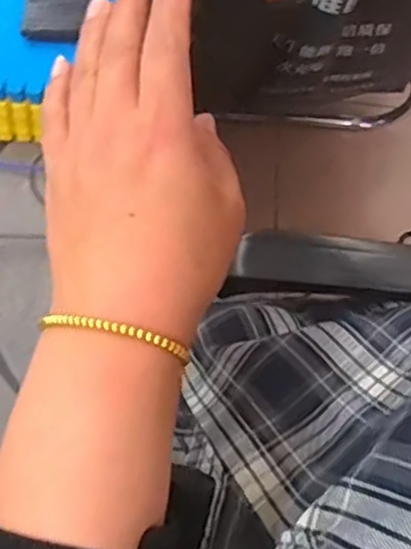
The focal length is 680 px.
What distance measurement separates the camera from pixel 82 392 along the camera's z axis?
247 mm

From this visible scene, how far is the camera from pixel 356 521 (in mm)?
240

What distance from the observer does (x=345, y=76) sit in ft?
3.045

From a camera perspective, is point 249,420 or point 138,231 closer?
point 138,231

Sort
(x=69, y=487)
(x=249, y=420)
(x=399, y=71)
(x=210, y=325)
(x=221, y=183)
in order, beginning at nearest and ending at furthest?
1. (x=69, y=487)
2. (x=221, y=183)
3. (x=249, y=420)
4. (x=210, y=325)
5. (x=399, y=71)

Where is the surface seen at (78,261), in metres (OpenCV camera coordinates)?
(-0.050, -0.006, 0.269)

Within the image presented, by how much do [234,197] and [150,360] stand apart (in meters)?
0.084

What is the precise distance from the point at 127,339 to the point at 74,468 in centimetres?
4.5

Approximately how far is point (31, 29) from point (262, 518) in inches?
11.50

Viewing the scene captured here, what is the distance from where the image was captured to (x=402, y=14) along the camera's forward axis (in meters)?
0.828

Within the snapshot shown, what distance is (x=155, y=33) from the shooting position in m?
0.286

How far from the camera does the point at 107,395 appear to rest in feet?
0.804

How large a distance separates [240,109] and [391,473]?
3.279 ft

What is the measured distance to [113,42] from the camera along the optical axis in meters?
0.297

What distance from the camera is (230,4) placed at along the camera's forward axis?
1.071 metres

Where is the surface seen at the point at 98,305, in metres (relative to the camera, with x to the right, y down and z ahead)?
(-0.040, 0.011, 0.259)

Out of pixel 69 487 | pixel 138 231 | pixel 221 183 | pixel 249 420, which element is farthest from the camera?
pixel 249 420

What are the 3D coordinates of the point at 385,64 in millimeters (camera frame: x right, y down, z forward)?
(253, -294, 916)

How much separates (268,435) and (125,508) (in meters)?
0.136

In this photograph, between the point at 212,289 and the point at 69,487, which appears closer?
the point at 69,487

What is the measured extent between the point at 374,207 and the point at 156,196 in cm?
100.0

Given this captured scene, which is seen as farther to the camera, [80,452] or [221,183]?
[221,183]

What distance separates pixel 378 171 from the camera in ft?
3.970
